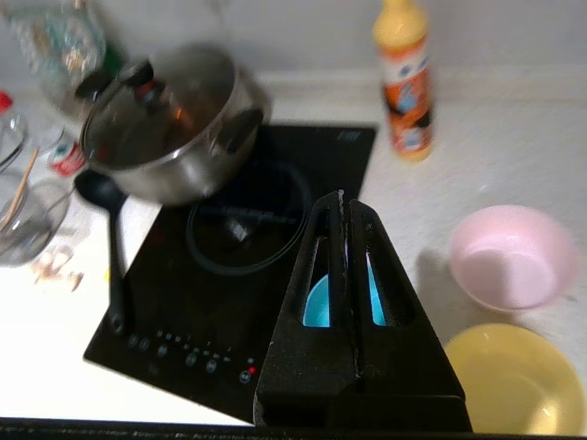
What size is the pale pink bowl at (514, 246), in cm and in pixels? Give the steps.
True span: about 11.2 cm
Edges: (514, 205), (514, 310)
Span in the image = 310 - 205 = 105 px
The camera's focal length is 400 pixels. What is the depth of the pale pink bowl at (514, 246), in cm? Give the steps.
Depth = focal length * true span / span in the image = 400 * 11.2 / 105 = 42.7 cm
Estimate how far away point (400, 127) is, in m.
0.49
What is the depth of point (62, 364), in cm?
52.7
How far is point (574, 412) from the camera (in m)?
0.34
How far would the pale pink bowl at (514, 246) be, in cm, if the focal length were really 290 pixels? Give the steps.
Depth = focal length * true span / span in the image = 290 * 11.2 / 105 = 30.9 cm
